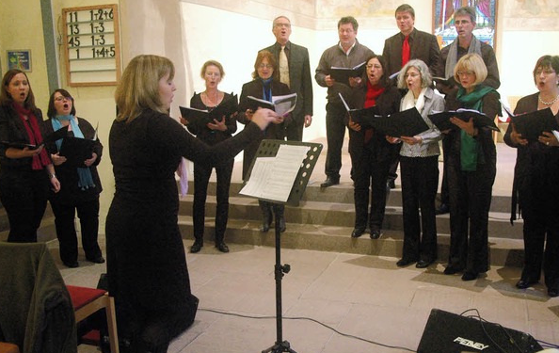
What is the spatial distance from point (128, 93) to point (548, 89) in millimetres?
2866

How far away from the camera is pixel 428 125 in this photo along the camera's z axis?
160 inches

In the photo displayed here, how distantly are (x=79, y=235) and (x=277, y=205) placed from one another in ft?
12.2

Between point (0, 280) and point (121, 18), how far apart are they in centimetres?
376

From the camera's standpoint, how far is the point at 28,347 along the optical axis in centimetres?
216

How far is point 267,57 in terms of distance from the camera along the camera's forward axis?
490 cm

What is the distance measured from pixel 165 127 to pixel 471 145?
99.1 inches

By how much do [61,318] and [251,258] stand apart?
8.99 ft

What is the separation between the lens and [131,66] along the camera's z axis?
221cm

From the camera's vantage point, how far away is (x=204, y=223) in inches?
212

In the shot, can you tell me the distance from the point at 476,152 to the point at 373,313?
1.36 meters

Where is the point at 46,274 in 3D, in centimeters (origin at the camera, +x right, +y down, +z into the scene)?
(-95, 40, 223)

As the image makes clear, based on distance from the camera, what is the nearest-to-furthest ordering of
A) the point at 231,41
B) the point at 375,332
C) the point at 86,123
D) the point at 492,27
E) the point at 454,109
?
1. the point at 375,332
2. the point at 454,109
3. the point at 86,123
4. the point at 231,41
5. the point at 492,27

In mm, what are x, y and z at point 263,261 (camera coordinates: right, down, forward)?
(-136, 745, 4791)

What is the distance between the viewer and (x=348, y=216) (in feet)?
17.3

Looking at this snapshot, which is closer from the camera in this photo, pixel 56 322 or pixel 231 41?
pixel 56 322

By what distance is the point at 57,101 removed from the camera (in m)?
4.60

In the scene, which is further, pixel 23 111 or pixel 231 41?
pixel 231 41

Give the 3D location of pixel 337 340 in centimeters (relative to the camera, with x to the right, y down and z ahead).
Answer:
(35, 99, 328)

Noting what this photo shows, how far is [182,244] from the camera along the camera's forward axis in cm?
242

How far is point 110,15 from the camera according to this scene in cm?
549

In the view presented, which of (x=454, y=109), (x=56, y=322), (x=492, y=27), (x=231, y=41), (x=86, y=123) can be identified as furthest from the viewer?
(x=492, y=27)

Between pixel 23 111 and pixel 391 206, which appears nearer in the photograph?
pixel 23 111
